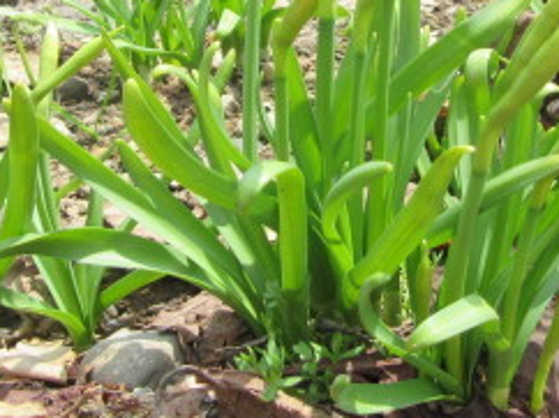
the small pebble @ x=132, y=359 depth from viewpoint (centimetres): 51.0
